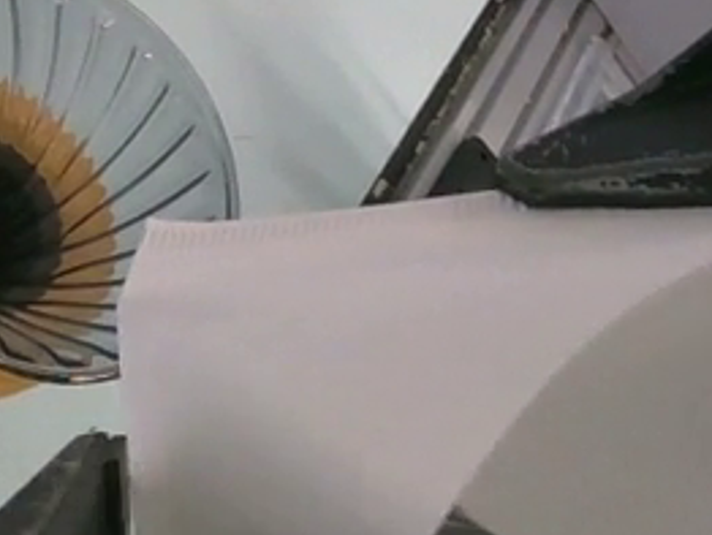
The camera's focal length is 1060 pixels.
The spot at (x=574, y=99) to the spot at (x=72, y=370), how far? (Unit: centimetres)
around 61.7 centimetres
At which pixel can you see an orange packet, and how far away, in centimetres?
not in frame
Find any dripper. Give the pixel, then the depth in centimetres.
(x=74, y=104), 30.1 centimetres
